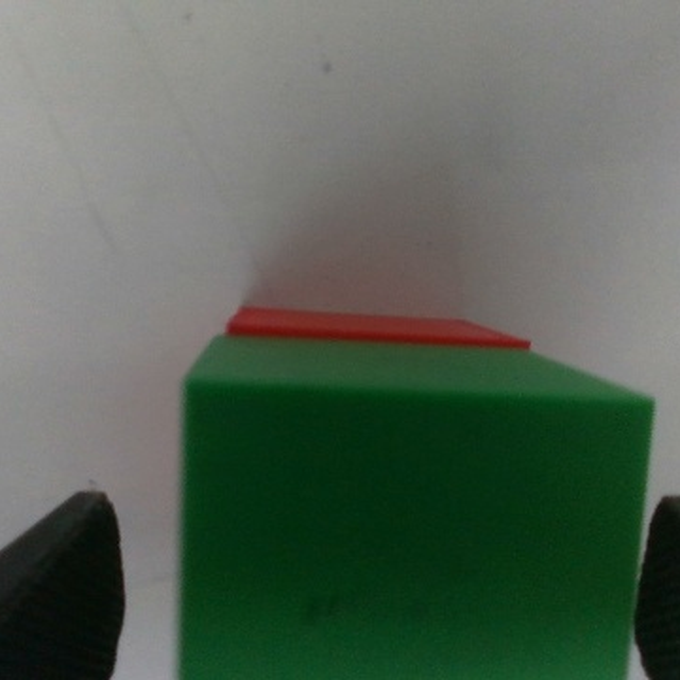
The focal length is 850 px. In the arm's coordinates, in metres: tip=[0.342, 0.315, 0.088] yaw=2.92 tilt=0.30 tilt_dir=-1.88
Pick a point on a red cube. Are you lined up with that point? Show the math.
Red cube: pixel (374, 329)
Where the gripper would land: (376, 565)
Offset right in the image ≈ 0.003 m
Offset up in the image ≈ 0.030 m
Image right, in the arm's axes = (cos(yaw), sin(yaw)) = (cos(2.92), sin(2.92)) = (-0.976, 0.220)
Image up, in the arm's axes = (-sin(yaw), cos(yaw)) = (-0.220, -0.976)
Move = offset right × image right + offset up × image up = 0.003 × (-0.976, 0.220) + 0.030 × (-0.220, -0.976) = (-0.010, -0.029) m
New position = tip + move = (0.342, 0.315) + (-0.010, -0.029) = (0.332, 0.286) m
Distance to move = √((-0.010)² + (-0.029)²) = 0.031 m
Lined up (within 0.02 m)? 0.031 ≥ 0.02, so no
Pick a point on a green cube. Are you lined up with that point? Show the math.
Green cube: pixel (414, 501)
Where the gripper would land: (376, 565)
Offset right in the image ≈ 0.003 m
Offset up in the image ≈ 0.014 m
Image right, in the arm's axes = (cos(yaw), sin(yaw)) = (cos(2.92), sin(2.92)) = (-0.976, 0.220)
Image up, in the arm's axes = (-sin(yaw), cos(yaw)) = (-0.220, -0.976)
Move = offset right × image right + offset up × image up = 0.003 × (-0.976, 0.220) + 0.014 × (-0.220, -0.976) = (-0.006, -0.013) m
New position = tip + move = (0.342, 0.315) + (-0.006, -0.013) = (0.336, 0.302) m
Distance to move = √((-0.006)² + (-0.013)²) = 0.014 m
Lined up (within 0.02 m)? 0.014 < 0.02, so yes
